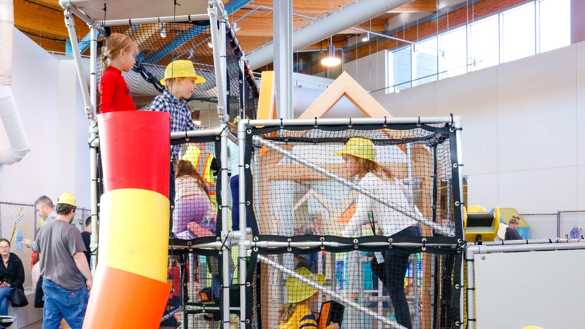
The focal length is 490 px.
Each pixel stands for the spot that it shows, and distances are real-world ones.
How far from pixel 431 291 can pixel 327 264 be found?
1.04 metres

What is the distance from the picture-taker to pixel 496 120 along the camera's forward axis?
12.7 m

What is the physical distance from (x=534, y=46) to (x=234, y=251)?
10822 millimetres

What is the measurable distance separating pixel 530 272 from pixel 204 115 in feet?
42.6

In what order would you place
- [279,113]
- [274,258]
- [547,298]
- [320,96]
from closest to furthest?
[547,298], [274,258], [320,96], [279,113]

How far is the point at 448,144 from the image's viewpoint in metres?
3.33

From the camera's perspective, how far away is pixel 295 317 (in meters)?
3.58

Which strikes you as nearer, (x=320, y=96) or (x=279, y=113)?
(x=320, y=96)

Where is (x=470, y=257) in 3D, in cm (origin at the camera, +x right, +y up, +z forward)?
(113, -59, 313)

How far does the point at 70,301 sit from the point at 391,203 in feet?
12.2

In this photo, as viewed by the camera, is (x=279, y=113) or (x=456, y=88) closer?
(x=279, y=113)

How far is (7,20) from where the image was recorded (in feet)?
24.6

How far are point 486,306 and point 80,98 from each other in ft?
40.4

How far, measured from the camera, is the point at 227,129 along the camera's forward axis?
3297 mm

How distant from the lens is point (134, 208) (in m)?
2.93

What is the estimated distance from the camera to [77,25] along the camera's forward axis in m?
13.1

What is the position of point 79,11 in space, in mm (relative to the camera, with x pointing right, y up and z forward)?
(-1514, 1088, 3496)

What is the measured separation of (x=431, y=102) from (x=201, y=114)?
6950 mm

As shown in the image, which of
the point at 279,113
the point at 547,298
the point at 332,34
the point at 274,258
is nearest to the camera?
the point at 547,298

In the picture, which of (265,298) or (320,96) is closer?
(265,298)

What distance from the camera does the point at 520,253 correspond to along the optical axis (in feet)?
10.1

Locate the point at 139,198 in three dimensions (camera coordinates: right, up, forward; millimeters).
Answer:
(-917, -204, 2947)

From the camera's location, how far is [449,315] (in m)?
3.17
